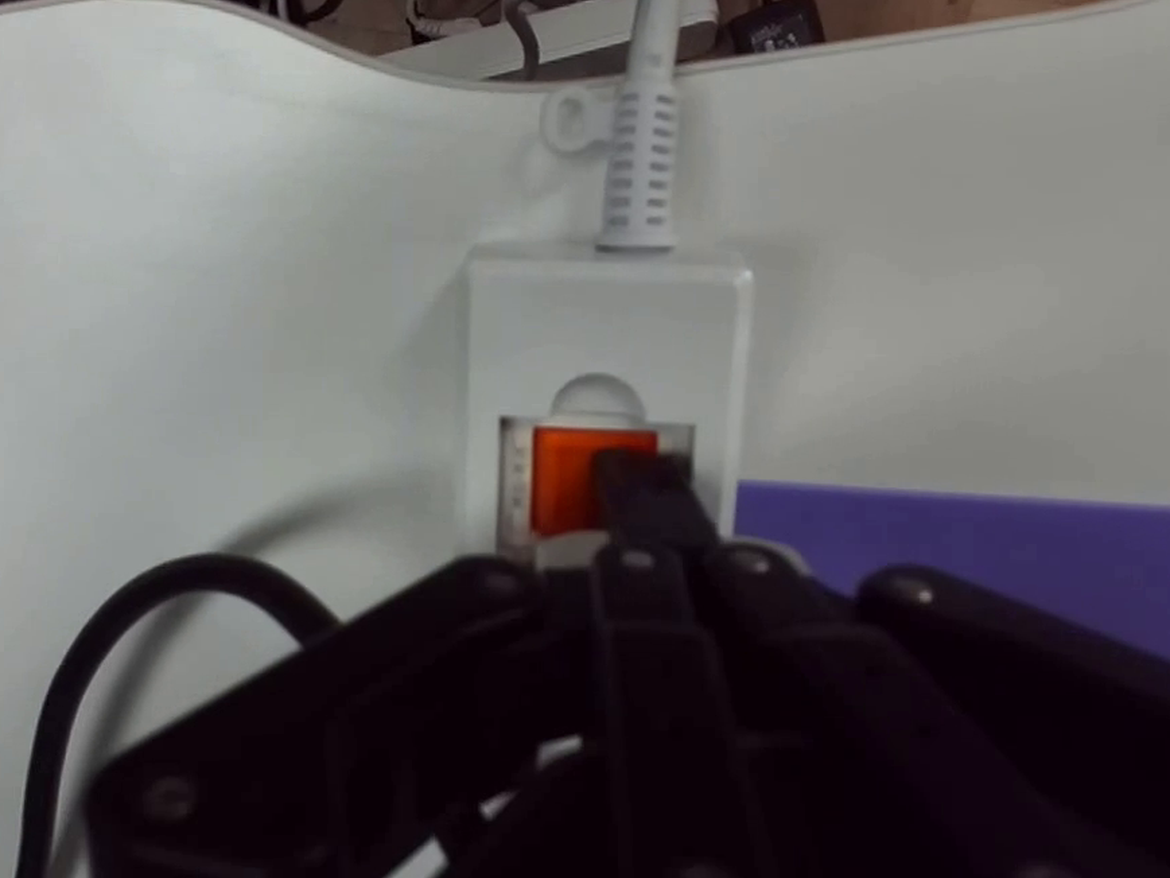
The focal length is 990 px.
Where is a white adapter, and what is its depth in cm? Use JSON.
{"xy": [609, 331], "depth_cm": 15.9}
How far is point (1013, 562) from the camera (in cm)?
20.4
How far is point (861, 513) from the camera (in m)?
0.205
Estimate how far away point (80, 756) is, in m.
0.236
